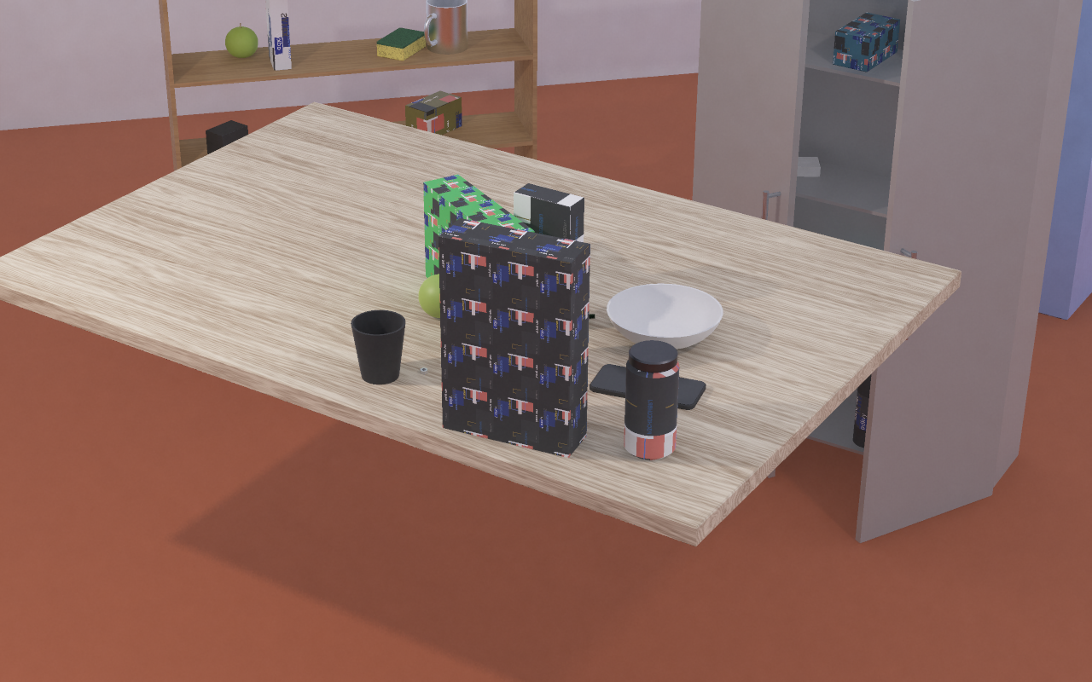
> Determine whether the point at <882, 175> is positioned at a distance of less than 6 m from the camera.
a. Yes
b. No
a.
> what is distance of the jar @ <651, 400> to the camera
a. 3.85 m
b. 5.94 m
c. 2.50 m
c.
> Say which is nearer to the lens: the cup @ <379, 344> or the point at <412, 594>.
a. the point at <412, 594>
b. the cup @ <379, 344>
b.
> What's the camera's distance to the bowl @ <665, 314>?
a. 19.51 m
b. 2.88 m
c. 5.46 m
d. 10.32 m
b.
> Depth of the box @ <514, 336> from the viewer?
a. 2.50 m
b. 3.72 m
a.
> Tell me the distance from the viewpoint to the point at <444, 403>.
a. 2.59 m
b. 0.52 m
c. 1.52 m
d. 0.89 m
a.
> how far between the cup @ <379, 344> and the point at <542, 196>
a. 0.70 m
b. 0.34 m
b.
